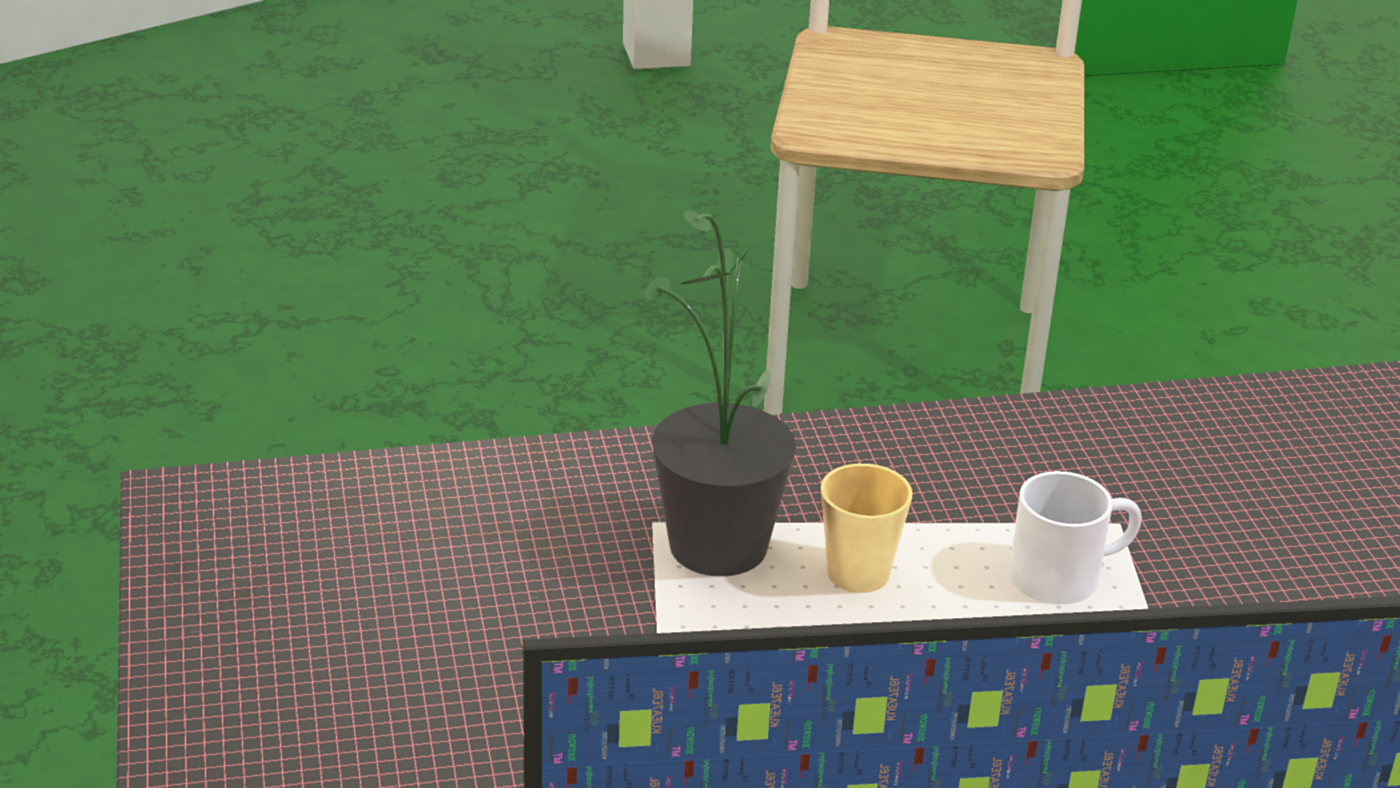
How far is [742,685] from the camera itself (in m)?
1.127

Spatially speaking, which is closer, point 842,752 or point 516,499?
point 842,752

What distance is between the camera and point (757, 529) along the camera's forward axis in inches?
74.93

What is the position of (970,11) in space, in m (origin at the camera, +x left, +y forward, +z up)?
(-0.565, 4.633, 0.799)

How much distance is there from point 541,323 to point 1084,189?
3.539 feet

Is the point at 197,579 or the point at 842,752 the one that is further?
the point at 197,579

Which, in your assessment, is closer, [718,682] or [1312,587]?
[718,682]

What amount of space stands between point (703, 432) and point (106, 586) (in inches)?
52.67

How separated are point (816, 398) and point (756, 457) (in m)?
1.525

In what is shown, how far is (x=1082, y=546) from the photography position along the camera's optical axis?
6.177ft

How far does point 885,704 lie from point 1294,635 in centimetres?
21.7

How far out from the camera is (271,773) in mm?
1710

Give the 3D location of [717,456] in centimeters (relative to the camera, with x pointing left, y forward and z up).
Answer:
(-1.5, 188.7, -5.3)

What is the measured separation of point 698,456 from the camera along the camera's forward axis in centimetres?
188.6

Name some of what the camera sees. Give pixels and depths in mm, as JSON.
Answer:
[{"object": "mug", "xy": [1064, 536], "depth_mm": 1875}]

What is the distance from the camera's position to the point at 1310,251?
384.6 centimetres

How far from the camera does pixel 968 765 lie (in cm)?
117.9

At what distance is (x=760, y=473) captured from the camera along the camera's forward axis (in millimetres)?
1869
